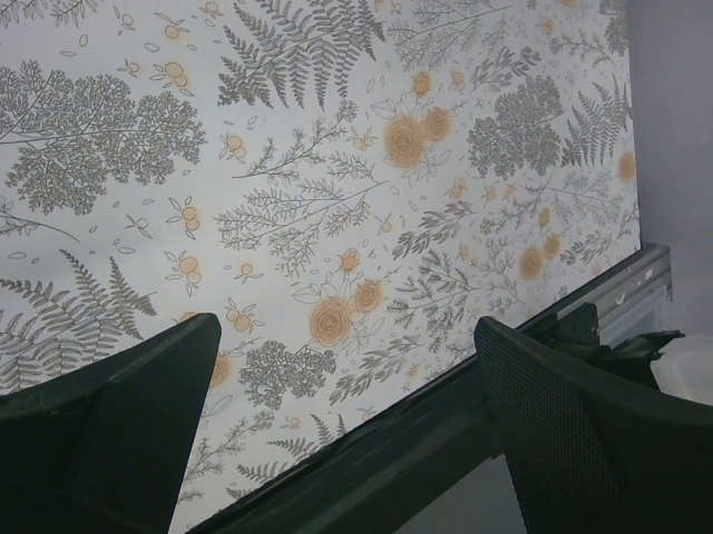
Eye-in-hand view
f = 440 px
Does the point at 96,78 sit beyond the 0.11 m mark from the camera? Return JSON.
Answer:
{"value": true}
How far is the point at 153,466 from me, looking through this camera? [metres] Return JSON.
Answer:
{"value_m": 0.10}
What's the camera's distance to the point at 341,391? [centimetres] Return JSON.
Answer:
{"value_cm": 39}
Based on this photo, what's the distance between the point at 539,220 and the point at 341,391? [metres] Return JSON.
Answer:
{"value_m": 0.30}
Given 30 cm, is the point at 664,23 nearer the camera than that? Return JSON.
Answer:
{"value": false}
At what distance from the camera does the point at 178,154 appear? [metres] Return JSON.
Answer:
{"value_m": 0.30}
